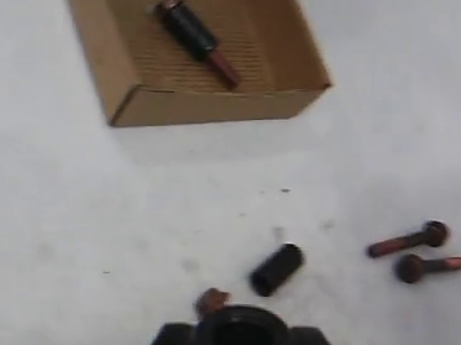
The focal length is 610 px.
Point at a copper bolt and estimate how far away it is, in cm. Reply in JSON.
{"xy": [213, 297], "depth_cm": 31.7}
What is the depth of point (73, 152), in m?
0.324
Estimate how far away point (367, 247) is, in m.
0.411
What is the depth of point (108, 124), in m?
0.343
